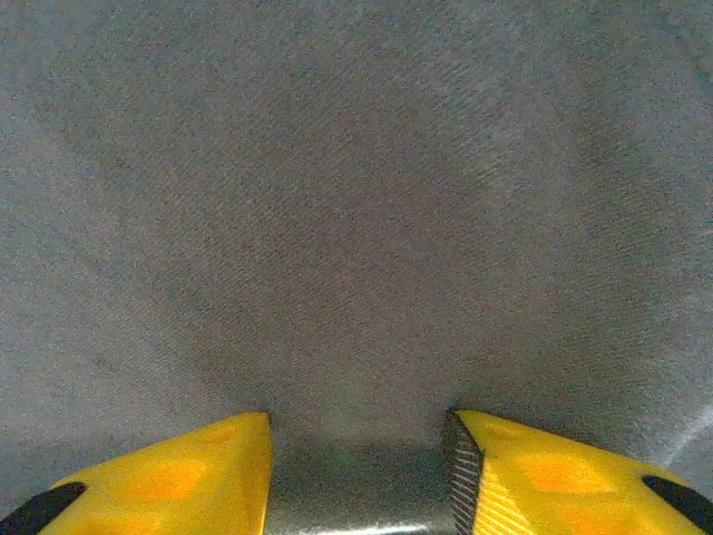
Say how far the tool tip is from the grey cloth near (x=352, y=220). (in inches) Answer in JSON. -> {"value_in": 1.9}
